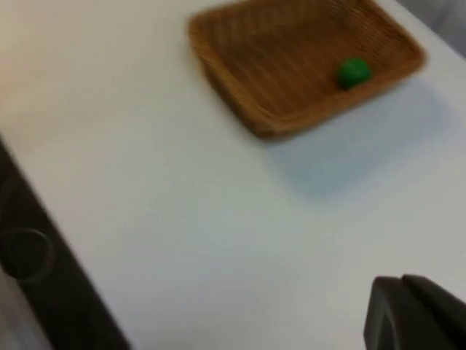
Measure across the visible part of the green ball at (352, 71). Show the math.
True span ≈ 4.2 cm
Edge pixels: (337, 78), (367, 65)
Apparent span = √((367 − 337)² + (78 − 65)²) = 33 px
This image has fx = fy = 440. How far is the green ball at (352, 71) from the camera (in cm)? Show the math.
Depth = focal length × true span ÷ apparent span = 440 × 4.2 ÷ 33 = 56.0 cm
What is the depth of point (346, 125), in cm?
61.2
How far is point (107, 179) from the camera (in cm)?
49.8
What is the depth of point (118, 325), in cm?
42.3
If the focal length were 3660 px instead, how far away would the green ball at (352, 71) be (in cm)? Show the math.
Depth = focal length × true span ÷ apparent span = 3660 × 4.2 ÷ 33 = 465.8 cm
